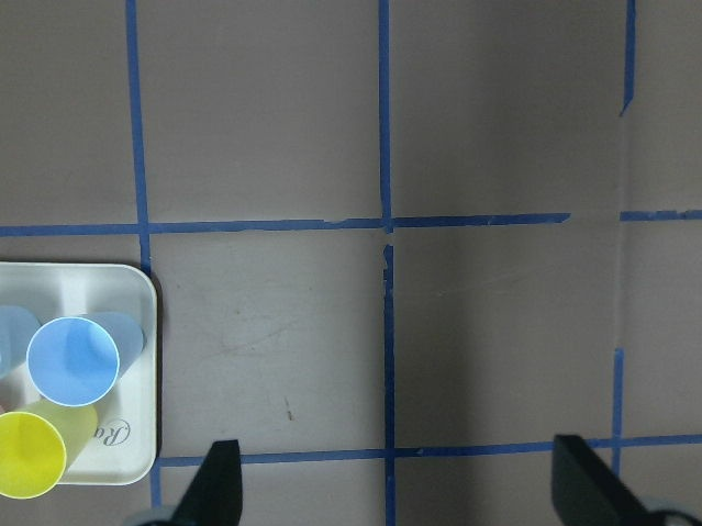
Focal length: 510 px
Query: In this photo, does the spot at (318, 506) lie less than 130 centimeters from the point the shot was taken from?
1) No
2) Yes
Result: 2
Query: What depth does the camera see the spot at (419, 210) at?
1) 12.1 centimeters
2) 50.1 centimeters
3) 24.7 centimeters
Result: 2
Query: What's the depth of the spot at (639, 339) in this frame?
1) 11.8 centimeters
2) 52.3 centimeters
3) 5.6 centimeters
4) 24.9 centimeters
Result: 2
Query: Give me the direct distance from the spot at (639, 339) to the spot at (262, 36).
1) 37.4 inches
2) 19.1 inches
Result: 2
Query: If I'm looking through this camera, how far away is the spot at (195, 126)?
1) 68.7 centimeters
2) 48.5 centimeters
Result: 2
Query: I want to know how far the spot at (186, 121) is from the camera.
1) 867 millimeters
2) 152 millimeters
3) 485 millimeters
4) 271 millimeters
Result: 3
